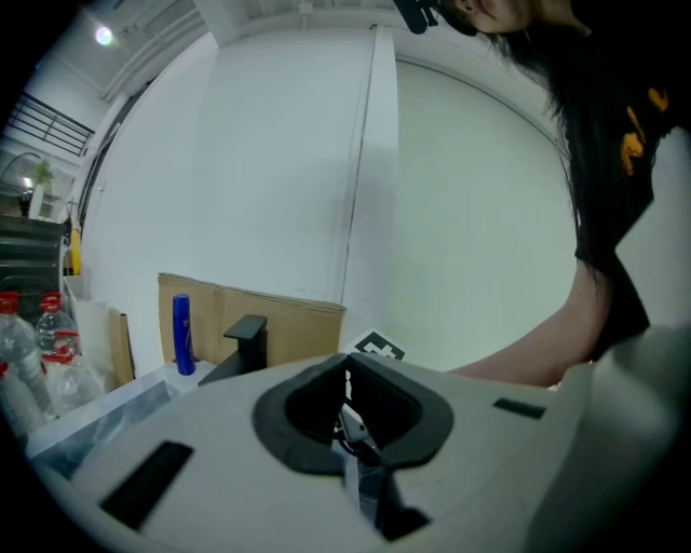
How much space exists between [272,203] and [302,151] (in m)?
0.159

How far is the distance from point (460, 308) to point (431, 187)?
488 mm

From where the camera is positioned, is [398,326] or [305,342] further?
[398,326]

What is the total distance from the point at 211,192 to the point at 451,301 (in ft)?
2.861

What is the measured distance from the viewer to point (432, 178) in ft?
1.814

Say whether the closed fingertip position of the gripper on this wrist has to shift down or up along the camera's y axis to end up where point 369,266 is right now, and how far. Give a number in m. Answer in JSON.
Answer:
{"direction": "up", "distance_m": 0.072}

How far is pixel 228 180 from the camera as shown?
1.148ft

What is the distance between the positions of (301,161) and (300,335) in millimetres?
415

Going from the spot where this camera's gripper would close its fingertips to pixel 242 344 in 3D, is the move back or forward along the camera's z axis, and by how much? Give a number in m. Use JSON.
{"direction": "forward", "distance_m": 0.122}

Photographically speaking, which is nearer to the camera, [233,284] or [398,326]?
[233,284]

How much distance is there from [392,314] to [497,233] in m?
0.605

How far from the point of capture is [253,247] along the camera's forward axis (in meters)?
0.350

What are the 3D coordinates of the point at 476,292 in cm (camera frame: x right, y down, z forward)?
(52.8, 7.0, 55.8)

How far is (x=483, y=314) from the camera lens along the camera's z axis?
55.9 cm

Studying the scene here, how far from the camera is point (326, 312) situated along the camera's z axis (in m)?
0.334

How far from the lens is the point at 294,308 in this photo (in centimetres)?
33.4

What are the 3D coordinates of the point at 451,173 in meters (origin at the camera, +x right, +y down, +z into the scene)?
(0.446, -0.433, 0.556)

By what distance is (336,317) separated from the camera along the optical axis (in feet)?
1.097

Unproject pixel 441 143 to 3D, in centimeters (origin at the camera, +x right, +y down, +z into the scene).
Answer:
(42.6, -59.7, 55.6)

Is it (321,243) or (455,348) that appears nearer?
(321,243)

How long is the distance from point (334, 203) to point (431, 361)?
2.129 feet

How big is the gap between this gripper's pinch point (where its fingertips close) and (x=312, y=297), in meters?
0.253

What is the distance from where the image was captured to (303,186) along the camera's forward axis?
13.80 inches

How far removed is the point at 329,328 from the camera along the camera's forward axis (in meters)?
0.334

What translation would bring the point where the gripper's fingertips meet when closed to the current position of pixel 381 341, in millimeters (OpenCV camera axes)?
(37, 33, 90)
